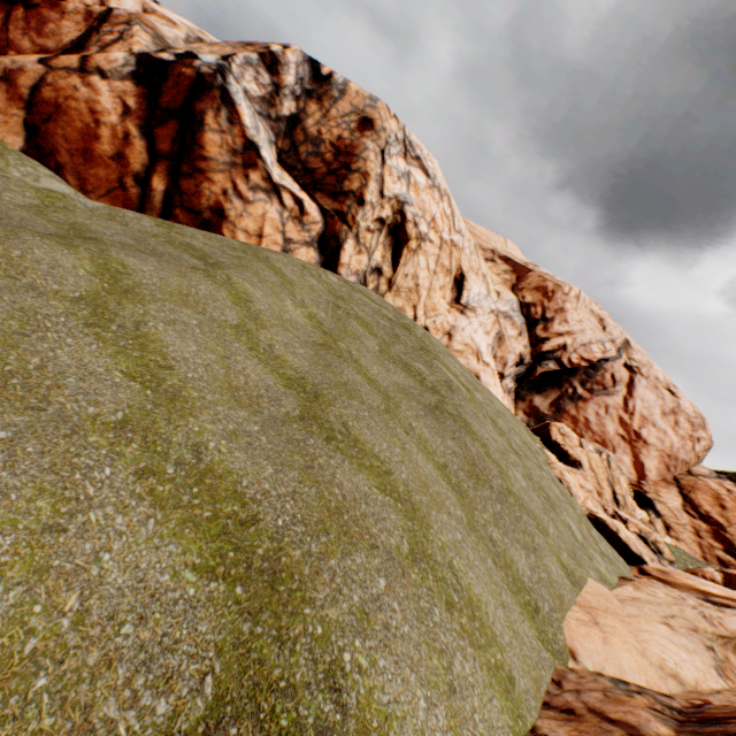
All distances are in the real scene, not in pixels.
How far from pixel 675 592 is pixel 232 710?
1523 cm

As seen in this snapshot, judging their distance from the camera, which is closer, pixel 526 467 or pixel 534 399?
pixel 526 467

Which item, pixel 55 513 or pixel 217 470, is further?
pixel 217 470

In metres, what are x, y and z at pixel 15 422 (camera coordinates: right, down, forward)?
(-3.56, 0.55, 3.72)

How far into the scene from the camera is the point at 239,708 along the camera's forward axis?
2830 millimetres

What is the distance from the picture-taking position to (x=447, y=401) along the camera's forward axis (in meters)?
12.9

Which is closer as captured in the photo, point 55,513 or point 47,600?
point 47,600

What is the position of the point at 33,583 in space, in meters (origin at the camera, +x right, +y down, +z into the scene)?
(-2.55, 1.64, 2.81)

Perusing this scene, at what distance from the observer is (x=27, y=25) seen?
19.3m

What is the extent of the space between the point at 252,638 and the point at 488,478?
8152 mm

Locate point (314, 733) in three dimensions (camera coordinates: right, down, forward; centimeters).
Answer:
(-41, 282, 284)

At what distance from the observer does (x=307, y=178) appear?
821 inches

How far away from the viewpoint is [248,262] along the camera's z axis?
13.3m

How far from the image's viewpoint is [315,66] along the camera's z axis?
21547 millimetres

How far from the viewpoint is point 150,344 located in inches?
247

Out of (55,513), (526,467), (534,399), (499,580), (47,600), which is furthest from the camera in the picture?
(534,399)

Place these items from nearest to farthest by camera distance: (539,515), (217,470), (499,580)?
(217,470) < (499,580) < (539,515)

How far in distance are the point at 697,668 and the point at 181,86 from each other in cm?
2777

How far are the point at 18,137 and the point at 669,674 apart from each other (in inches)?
1205

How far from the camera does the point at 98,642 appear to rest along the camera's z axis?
2.79 meters

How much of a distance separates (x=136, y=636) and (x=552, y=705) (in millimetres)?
6026

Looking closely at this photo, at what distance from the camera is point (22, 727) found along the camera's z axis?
2.30 meters

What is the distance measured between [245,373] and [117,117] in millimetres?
19012
